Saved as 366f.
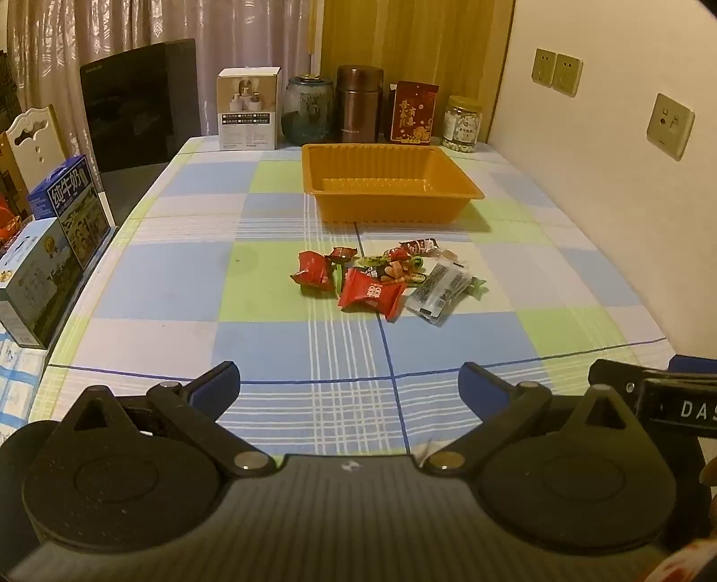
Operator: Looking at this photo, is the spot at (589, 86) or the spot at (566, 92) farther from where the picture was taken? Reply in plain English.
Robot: The spot at (566, 92) is the farther one.
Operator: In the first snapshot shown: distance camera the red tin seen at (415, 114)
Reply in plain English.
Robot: It's about 72.6 centimetres away.
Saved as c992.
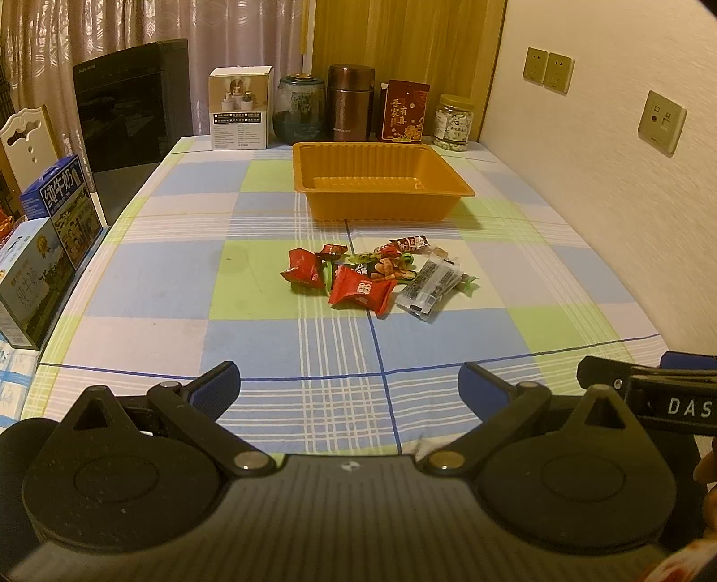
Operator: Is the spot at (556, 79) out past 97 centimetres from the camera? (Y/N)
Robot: N
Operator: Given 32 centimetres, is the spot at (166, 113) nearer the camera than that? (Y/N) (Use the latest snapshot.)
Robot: N
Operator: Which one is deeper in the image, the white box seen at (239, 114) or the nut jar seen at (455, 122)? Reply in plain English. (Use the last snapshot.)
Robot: The nut jar.
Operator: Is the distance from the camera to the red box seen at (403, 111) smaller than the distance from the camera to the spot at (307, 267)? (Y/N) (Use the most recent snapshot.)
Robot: N
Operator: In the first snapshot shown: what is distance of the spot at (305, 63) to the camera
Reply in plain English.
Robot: The depth is 131.5 centimetres.
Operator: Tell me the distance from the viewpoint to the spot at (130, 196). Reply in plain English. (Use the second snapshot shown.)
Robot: Depth: 89.4 centimetres.
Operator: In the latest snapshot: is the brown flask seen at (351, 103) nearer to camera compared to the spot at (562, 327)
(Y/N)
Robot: N
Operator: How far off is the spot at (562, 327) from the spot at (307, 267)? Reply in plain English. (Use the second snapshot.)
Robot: ~32.6 centimetres
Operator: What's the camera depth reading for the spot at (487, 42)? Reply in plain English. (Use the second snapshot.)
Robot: 68.2 centimetres from the camera.
